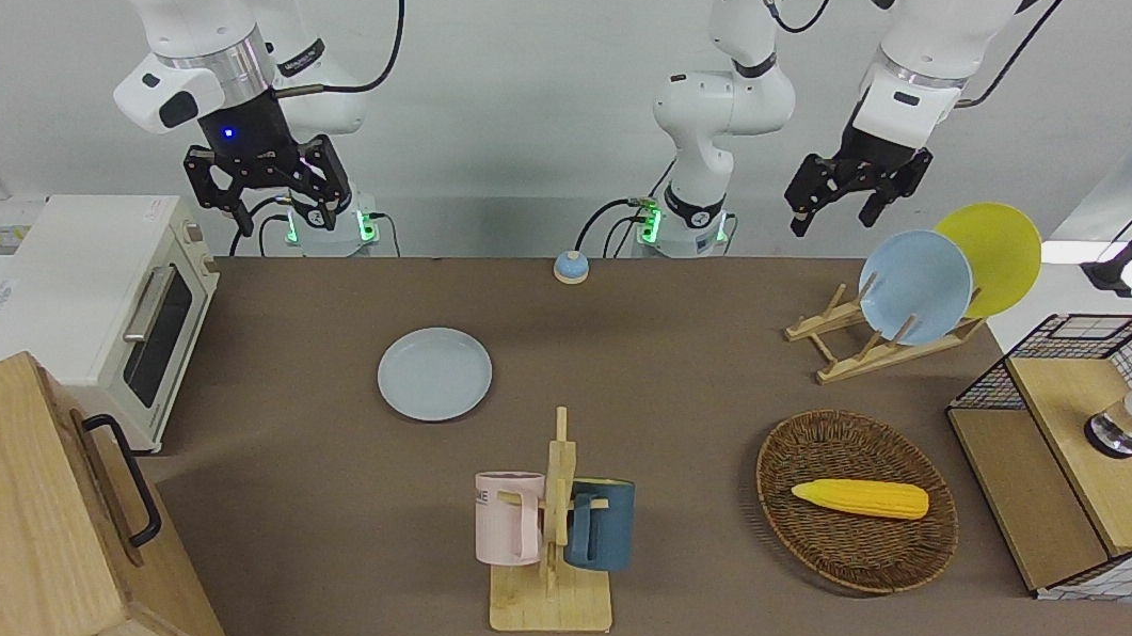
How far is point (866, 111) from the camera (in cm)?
59.3
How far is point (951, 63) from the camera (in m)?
0.57
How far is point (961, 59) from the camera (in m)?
0.57
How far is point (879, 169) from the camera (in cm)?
70.4
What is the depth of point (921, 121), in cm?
58.1
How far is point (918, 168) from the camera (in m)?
0.71
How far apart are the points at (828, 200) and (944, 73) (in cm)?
16.0
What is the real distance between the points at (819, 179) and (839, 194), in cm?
3.7
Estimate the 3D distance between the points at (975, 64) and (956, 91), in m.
0.02
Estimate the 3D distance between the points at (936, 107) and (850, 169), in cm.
11.4
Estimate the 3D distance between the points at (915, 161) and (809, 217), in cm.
12.1
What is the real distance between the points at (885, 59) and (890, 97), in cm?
4.2
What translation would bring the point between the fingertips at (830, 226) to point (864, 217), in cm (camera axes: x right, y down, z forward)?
4.2, -1.2, 0.3
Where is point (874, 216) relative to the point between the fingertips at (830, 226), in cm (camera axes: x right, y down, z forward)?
4.5, -1.0, -1.3
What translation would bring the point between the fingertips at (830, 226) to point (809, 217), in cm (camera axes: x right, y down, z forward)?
-4.4, -0.2, -4.1
